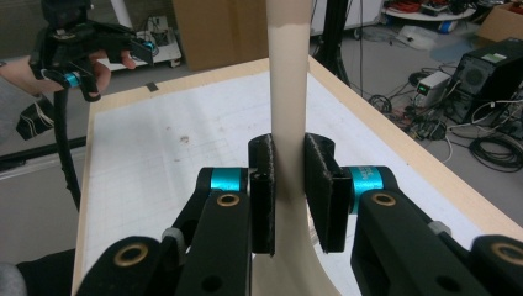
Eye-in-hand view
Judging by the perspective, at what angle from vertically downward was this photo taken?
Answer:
around 46 deg
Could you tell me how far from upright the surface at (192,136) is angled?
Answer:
around 90 deg
